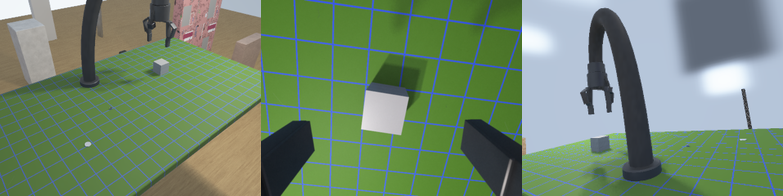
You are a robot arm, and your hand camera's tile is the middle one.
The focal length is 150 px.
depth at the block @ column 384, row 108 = 19 cm
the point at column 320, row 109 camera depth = 25 cm
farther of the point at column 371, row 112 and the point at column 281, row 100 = the point at column 281, row 100
